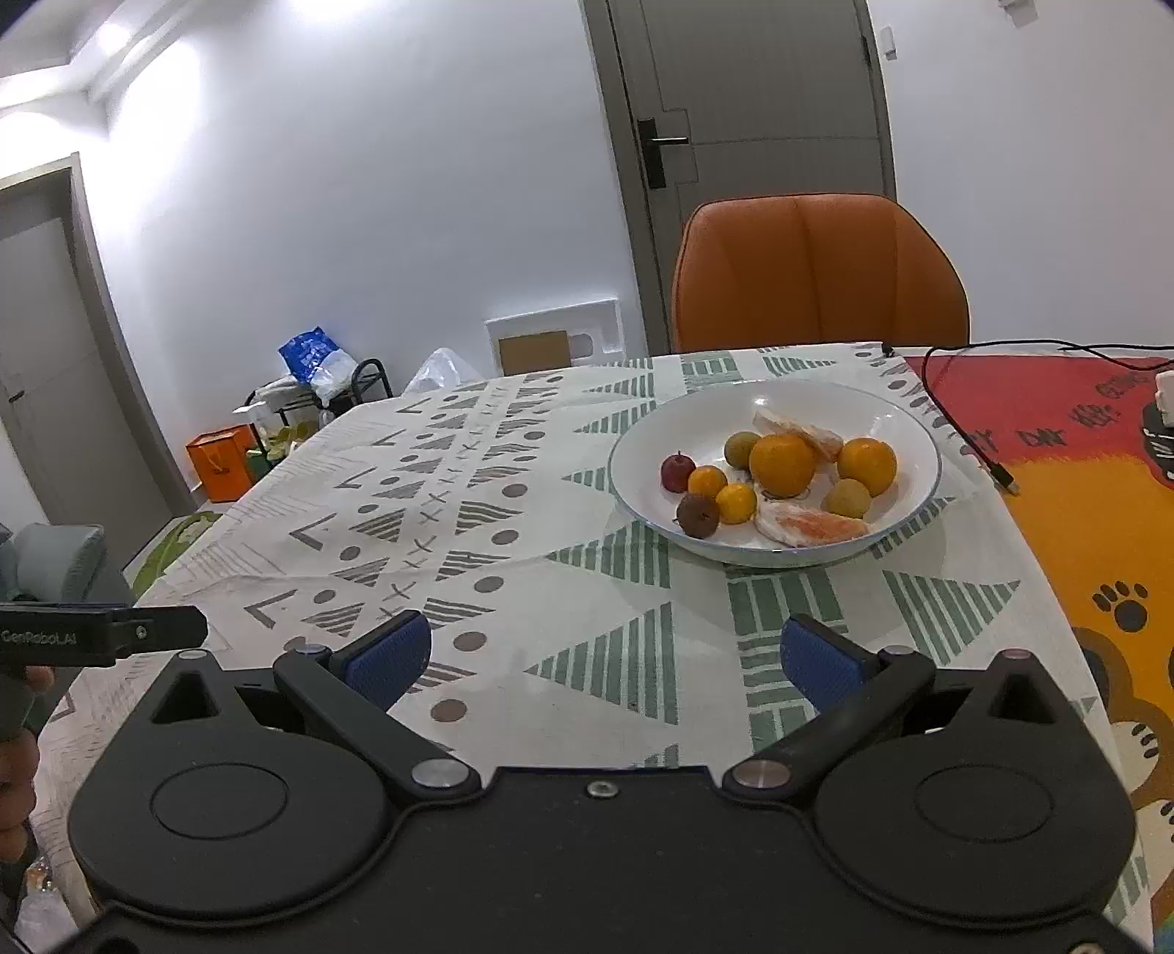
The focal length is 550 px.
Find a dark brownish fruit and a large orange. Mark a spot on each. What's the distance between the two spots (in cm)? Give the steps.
Dark brownish fruit: pixel (698, 514), depth ≈ 30.5 cm
Large orange: pixel (784, 461), depth ≈ 31.9 cm
Gap across the image ≈ 6.4 cm
Depth gap = 31.9 − 30.5 = 1.4 cm
Distance = √(gap across the image² + depth gap²) = √(6.4² + 1.4²) = 6.6 cm
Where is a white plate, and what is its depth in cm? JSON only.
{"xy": [695, 425], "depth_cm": 39.7}
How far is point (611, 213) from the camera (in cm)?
159.6
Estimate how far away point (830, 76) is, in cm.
123.9
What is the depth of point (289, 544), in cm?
39.8
